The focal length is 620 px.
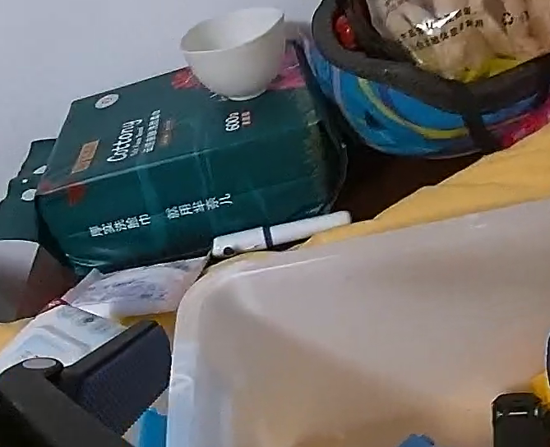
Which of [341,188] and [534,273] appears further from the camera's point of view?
[341,188]

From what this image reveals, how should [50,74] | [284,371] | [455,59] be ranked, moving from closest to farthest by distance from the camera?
[284,371] → [455,59] → [50,74]

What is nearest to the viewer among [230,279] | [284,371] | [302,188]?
[230,279]

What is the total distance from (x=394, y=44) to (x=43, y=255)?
40.3cm

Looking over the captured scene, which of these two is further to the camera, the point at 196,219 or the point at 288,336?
the point at 196,219

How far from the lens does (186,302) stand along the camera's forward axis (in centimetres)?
27.8

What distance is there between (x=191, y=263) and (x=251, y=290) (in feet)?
0.701

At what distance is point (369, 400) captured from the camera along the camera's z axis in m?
0.343

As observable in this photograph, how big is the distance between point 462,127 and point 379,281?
0.259m

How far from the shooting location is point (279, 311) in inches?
11.72

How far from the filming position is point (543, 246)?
281mm

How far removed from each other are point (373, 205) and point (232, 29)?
8.54 inches

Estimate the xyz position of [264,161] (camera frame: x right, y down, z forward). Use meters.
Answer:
(-0.009, -0.052, 0.512)

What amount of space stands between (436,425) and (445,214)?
0.482 feet

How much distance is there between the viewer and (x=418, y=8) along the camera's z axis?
1.554ft

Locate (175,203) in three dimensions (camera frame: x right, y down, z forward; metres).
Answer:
(-0.086, -0.017, 0.528)

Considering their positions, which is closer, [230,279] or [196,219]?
[230,279]

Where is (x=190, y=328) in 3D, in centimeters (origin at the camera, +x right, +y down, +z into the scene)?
(-3.8, 4.6, 26.6)

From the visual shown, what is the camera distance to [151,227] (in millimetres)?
540

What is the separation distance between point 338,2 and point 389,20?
0.080 meters

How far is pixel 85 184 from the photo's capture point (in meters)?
0.515

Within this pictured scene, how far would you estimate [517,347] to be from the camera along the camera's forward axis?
12.69 inches

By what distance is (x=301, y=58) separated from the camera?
613 millimetres
